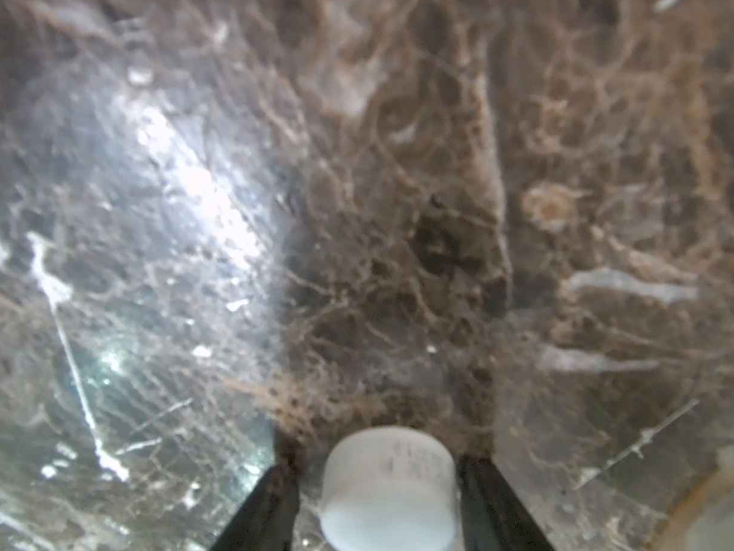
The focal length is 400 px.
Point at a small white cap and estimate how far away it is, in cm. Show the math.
Pixel: (388, 518)
Opposite edges: (323, 496), (455, 496)
Size in the image = 455 - 323 = 132 px
True size ≈ 2.9 cm
Depth = focal length · true size / size in the image = 400 · 2.9 / 132 = 8.8 cm
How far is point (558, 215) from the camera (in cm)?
6.5
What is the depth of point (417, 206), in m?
0.065
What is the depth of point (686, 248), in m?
0.067
